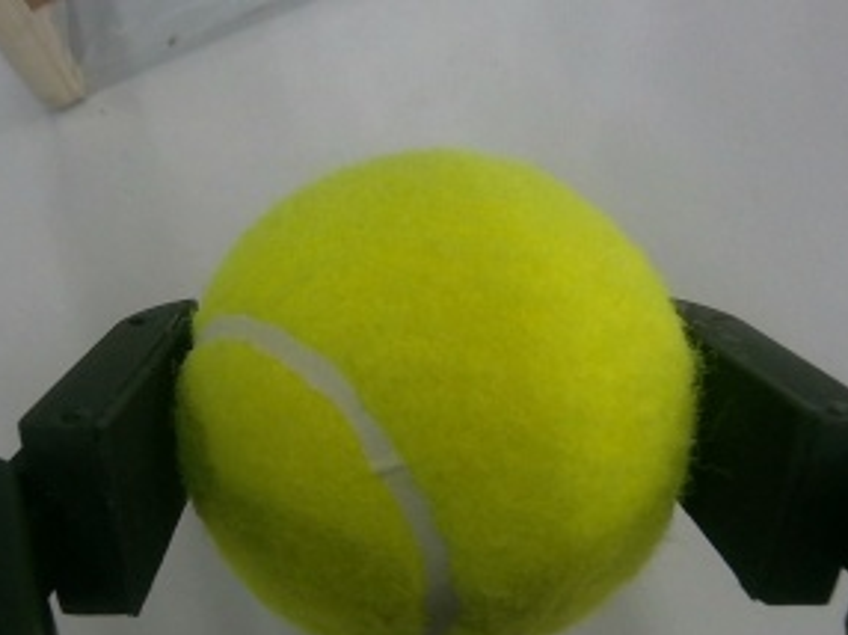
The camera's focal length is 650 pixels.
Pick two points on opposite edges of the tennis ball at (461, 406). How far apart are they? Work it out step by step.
Real size ≈ 6.6 cm
Edge pixels: (179, 406), (692, 406)
Size in the image = 692 − 179 = 513 px
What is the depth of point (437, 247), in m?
0.074
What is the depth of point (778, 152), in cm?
14.9
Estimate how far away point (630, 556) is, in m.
0.077
